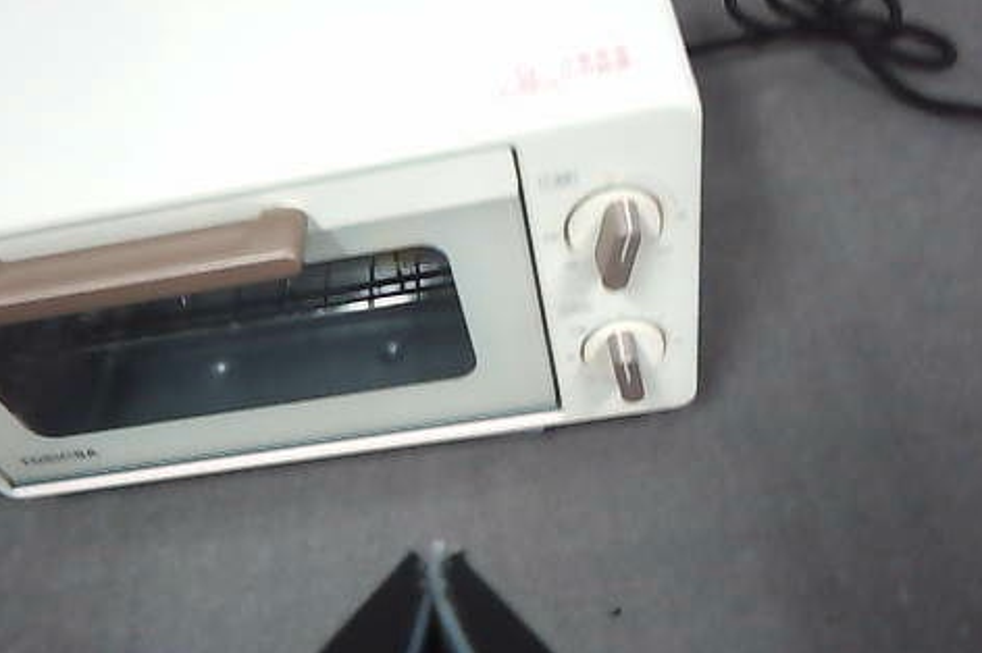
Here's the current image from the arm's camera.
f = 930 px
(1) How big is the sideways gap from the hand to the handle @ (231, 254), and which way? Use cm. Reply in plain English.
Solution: For the handle @ (231, 254): 7.4 cm to the left.
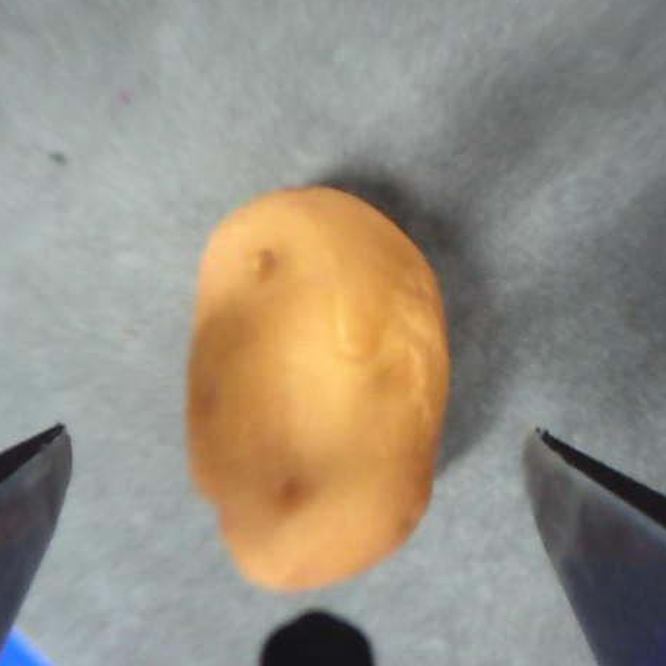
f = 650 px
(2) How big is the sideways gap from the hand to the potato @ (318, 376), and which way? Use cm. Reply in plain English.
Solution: For the potato @ (318, 376): 0.2 cm to the right.
